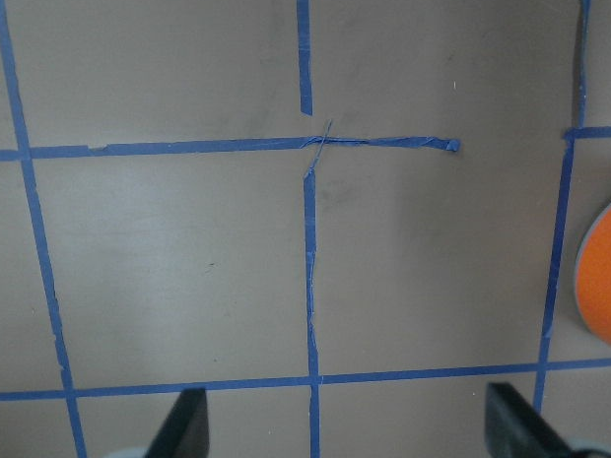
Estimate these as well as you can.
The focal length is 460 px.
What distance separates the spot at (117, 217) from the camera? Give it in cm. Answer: The spot at (117, 217) sits about 41.2 centimeters away.
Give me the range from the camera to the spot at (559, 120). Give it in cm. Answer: It's roughly 40.6 centimeters from the lens.
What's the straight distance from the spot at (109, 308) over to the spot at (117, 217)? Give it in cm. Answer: It comes to 9.1 centimeters.
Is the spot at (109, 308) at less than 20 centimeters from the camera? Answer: no
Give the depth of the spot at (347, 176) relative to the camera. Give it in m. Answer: Around 0.411 meters.
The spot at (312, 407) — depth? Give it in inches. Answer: Roughly 18.6 inches from the viewpoint.
